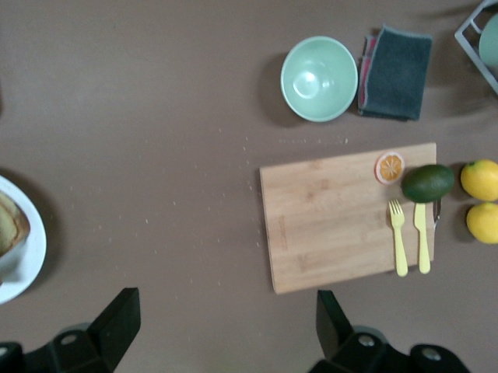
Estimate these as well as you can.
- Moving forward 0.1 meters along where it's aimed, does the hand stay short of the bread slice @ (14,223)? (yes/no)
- yes
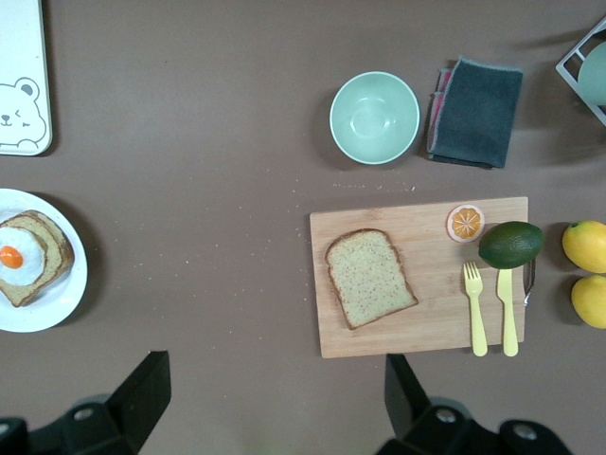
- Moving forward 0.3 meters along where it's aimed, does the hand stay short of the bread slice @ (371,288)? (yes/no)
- yes
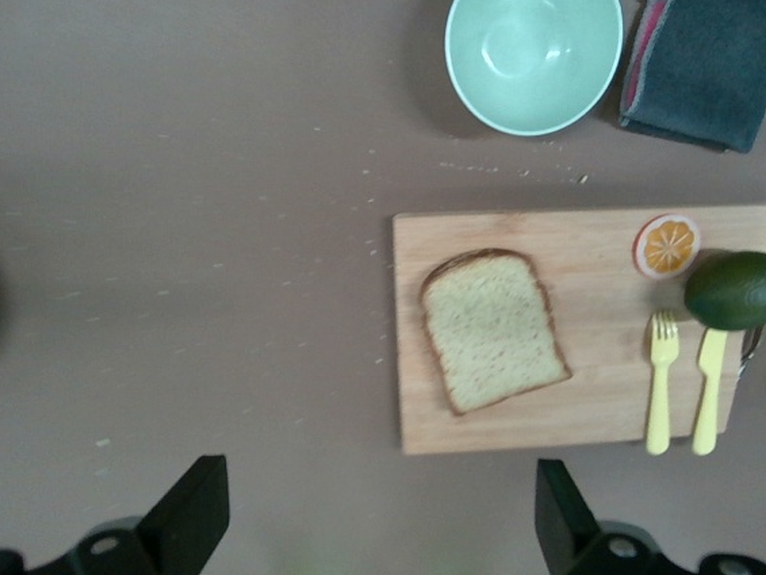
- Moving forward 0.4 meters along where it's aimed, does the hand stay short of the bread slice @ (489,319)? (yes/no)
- no
